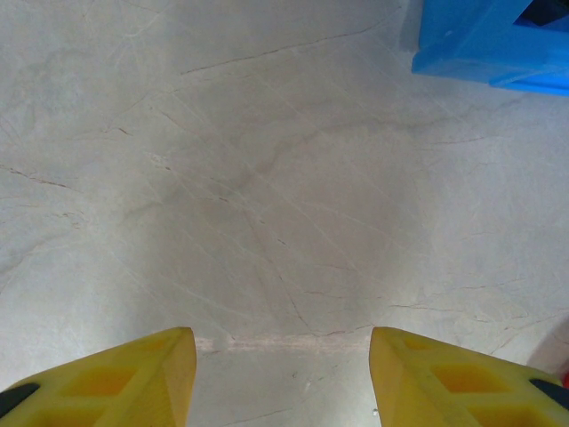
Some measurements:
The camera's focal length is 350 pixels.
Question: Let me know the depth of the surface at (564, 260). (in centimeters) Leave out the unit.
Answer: 22.0

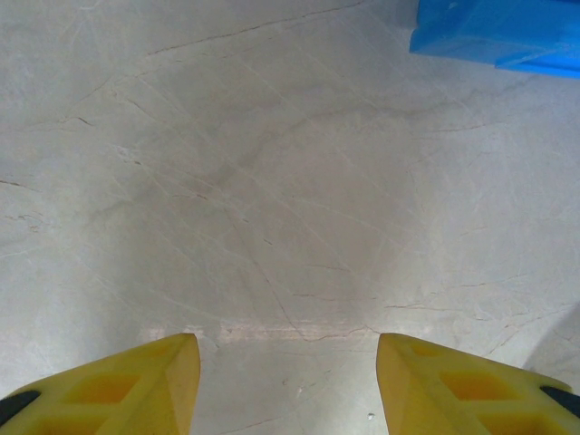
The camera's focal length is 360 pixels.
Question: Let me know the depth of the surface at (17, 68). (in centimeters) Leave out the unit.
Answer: 14.5

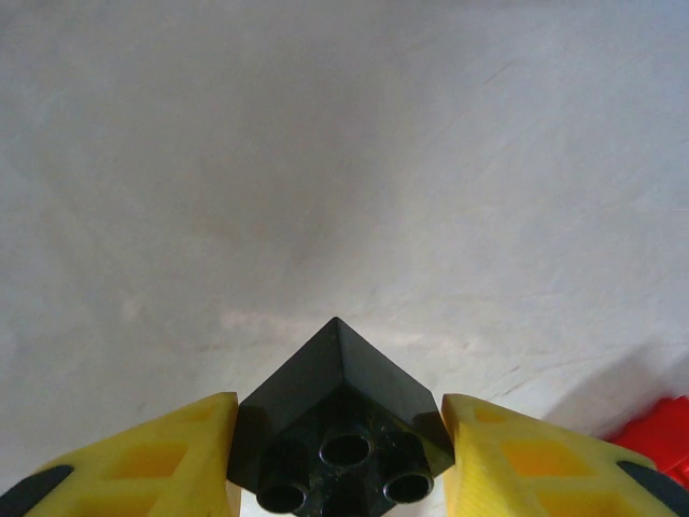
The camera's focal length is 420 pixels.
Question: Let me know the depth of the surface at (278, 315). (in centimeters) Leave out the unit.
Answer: 14.1

